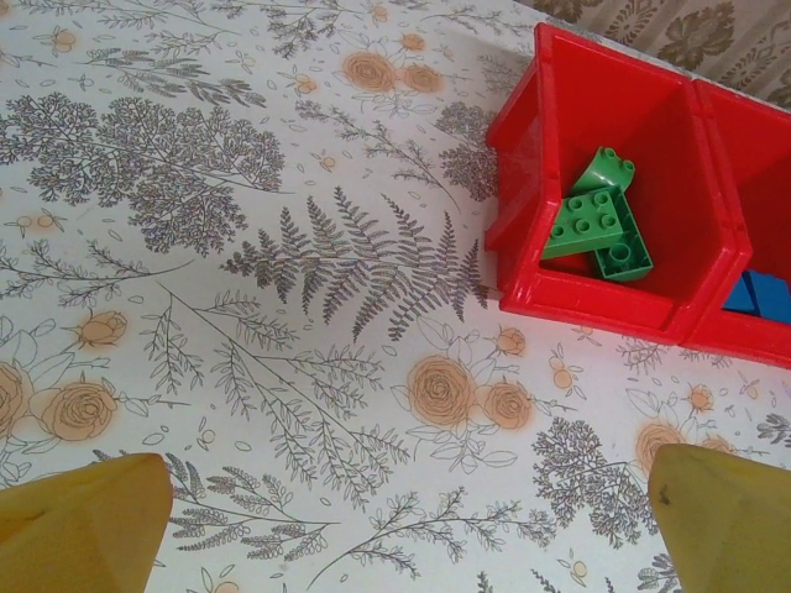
Work out how much the end effector should move sideways and vertically to point at the red tray located at (x=525, y=162).
A) right by 0.08 m, then up by 0.02 m B) left by 0.08 m, then up by 0.02 m
A

I need the approach-axis distance from the fingertips to the red tray located at (x=525, y=162).
A) 0.24 m B) 0.11 m C) 0.02 m D) 0.05 m
A

